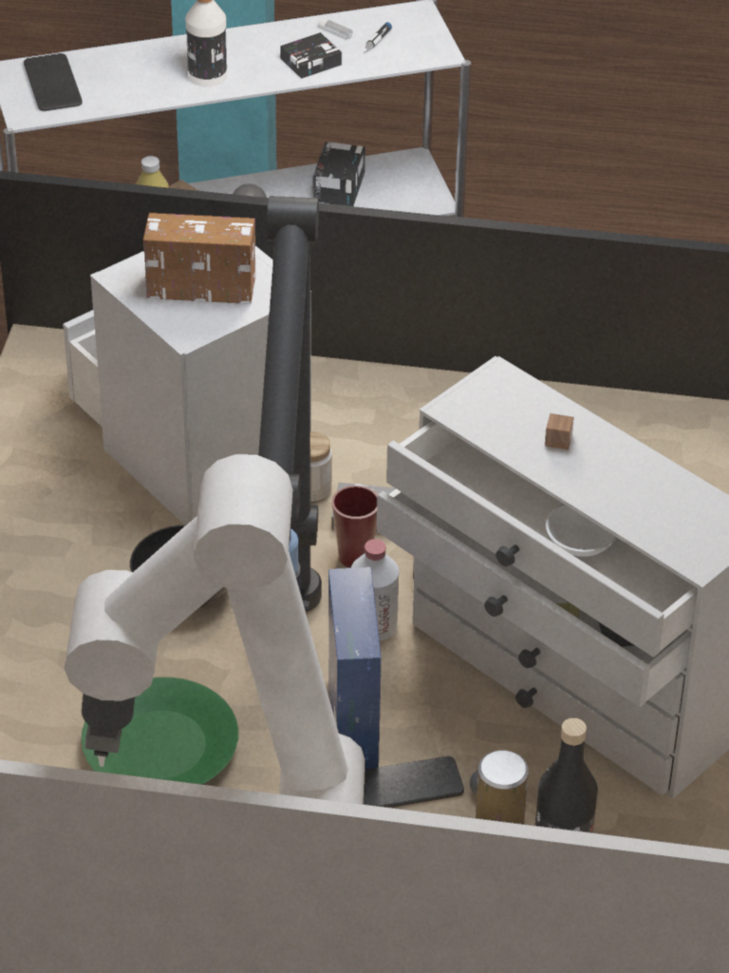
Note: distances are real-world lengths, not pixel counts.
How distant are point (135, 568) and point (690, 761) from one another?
0.863 metres

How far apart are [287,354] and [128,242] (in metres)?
0.914

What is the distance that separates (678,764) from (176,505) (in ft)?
2.931

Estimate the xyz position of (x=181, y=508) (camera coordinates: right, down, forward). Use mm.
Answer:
(-275, 34, 3935)

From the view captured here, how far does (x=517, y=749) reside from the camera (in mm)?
3632

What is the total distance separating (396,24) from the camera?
460.6cm

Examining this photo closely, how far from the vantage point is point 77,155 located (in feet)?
19.499

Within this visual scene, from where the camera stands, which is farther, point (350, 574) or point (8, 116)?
point (8, 116)

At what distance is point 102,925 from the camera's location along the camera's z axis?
3.389 meters

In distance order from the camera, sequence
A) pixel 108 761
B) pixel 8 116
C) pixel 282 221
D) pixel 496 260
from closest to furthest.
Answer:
pixel 282 221 → pixel 108 761 → pixel 496 260 → pixel 8 116

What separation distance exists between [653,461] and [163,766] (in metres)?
0.791

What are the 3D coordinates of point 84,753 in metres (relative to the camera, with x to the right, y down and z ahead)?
(-0.383, 0.366, 3.586)

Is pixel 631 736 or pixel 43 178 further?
pixel 43 178

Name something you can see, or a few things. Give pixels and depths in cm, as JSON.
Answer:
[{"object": "plate", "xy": [174, 734], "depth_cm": 363.9}]

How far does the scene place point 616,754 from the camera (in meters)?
3.591

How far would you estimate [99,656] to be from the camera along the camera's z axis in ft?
10.334

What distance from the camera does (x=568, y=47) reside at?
20.616 feet

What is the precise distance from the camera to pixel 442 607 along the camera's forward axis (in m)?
3.721
